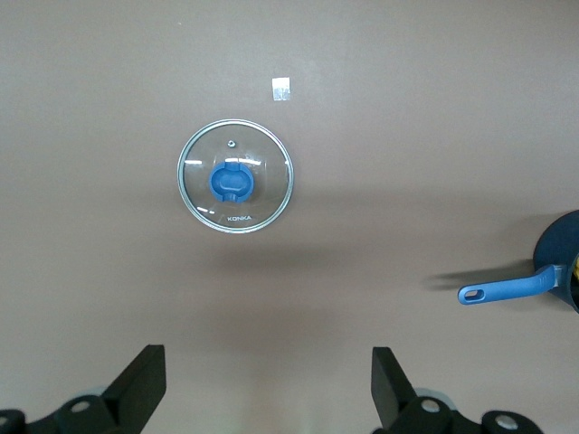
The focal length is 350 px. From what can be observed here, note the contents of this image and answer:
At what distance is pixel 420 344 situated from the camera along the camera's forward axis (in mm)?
622

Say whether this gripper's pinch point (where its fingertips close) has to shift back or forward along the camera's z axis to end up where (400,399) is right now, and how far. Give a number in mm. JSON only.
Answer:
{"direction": "back", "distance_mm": 51}

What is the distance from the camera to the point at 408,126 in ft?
1.692

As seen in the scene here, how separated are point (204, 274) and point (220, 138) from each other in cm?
21.7

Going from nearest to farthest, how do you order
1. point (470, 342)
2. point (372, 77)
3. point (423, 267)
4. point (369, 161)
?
point (372, 77) < point (369, 161) < point (423, 267) < point (470, 342)

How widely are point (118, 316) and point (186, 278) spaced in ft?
0.451

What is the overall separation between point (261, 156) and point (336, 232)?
0.166 metres

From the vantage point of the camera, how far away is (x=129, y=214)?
0.535 m

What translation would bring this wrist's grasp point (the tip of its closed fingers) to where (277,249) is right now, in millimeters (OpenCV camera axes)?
(-14, -17, 396)

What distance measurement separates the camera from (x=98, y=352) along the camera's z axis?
60.0 cm

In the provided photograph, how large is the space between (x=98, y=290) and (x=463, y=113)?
0.634 m

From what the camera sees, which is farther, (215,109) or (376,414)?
(376,414)

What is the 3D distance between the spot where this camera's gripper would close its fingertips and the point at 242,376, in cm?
51.6

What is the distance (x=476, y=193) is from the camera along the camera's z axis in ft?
1.801

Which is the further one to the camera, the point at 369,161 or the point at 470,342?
the point at 470,342

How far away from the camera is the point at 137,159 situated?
0.513 meters

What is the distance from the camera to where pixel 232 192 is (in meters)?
0.496

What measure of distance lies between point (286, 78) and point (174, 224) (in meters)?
0.275

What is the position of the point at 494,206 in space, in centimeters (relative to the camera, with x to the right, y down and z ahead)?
(32.3, -2.3, 55.7)

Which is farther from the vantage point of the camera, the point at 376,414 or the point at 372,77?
the point at 376,414

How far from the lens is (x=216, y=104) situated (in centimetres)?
49.6

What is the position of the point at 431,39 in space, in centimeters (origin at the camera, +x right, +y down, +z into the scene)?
(19.3, -25.3, 48.4)

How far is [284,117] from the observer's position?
1.657 feet

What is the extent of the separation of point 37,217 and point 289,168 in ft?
1.282

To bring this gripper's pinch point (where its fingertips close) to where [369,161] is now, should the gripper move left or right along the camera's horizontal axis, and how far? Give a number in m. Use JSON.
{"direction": "right", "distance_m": 0.127}

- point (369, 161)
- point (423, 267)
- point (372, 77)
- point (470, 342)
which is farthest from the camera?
point (470, 342)

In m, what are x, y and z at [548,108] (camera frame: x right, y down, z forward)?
(0.382, -0.167, 0.517)
